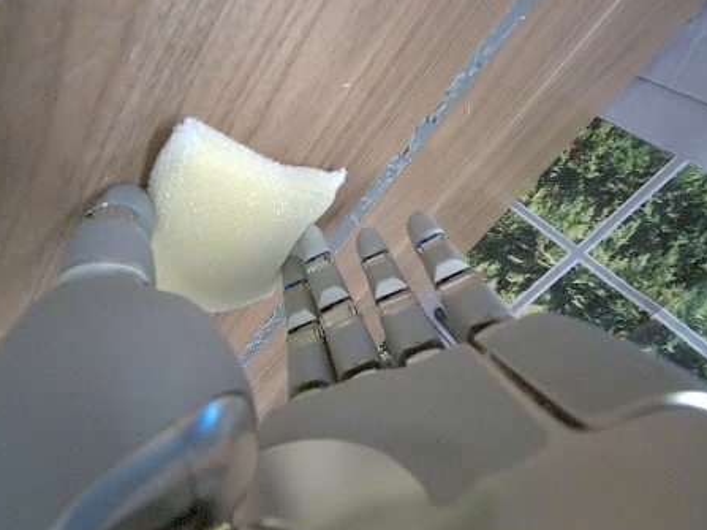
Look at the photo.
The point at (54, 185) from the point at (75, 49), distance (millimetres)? 41
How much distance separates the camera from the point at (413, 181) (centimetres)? 26.2
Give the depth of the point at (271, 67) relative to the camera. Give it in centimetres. 13.4
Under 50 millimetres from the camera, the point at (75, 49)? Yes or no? no
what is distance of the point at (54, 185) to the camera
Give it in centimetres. 10.5
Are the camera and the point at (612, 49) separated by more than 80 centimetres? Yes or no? no
